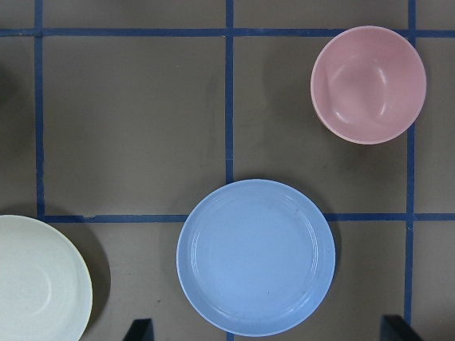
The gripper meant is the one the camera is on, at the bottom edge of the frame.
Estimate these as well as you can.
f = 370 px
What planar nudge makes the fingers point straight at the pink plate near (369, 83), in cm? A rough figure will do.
16 to the right / 16 up

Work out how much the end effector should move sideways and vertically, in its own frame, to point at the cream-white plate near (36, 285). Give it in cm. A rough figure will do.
27 to the left / 10 down

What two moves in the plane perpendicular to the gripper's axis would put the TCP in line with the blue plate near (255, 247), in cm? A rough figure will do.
1 to the right / 5 down

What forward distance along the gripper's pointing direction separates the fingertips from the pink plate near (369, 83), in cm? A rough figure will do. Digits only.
34

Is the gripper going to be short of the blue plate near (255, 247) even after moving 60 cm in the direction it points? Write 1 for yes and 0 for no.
0

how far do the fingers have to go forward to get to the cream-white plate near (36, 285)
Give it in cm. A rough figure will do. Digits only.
31

